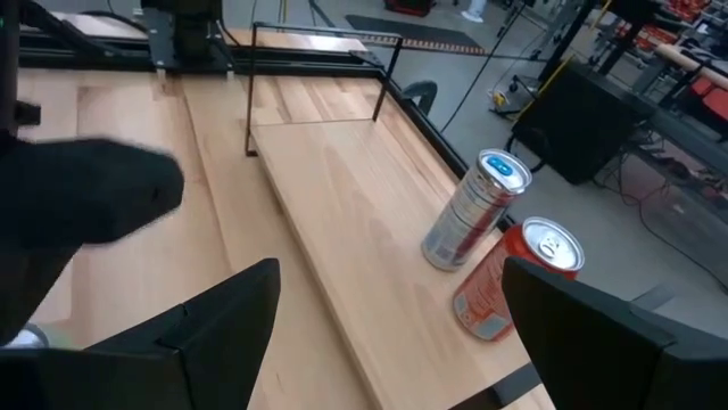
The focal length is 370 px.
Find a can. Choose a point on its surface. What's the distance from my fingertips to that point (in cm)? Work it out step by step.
Where the fingertips would meet: at (397, 270), depth ~ 10.9 cm
Can: at (496, 180), depth ~ 32.2 cm
Forward = object depth - fingertip depth = 32.2 - 10.9 = 21.3 cm
Right of the fingertips ~ 10.8 cm
Down from the fingertips ~ -4.2 cm
Straight-line distance = sqrt(forward**2 + right**2 + down**2) = sqrt(21.3**2 + 10.8**2 + (-4.2)**2) = 24.2 cm
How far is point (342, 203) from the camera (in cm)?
44.0
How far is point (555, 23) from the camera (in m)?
3.503
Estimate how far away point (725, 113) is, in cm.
223.8
